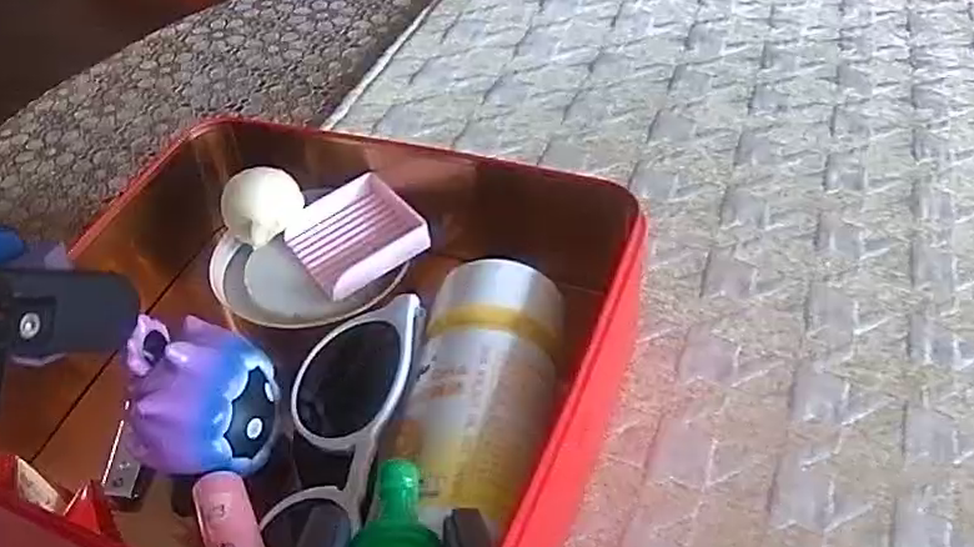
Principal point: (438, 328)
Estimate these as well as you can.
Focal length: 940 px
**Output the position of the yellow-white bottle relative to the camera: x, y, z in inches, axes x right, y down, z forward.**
(1.1, 0.7, 10.5)

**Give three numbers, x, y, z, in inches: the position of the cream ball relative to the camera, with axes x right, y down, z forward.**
(-1.9, -1.5, 13.3)

